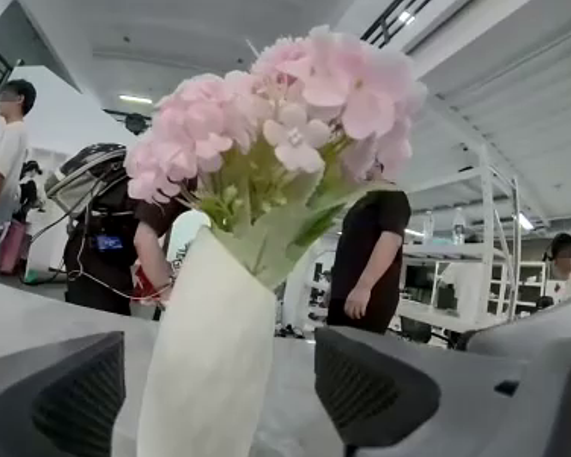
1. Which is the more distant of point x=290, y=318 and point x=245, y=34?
point x=245, y=34
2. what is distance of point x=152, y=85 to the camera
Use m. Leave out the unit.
5.77
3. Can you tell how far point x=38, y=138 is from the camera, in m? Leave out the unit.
2.03
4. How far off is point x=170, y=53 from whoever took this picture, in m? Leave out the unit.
4.71
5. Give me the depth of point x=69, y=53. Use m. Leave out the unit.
3.17
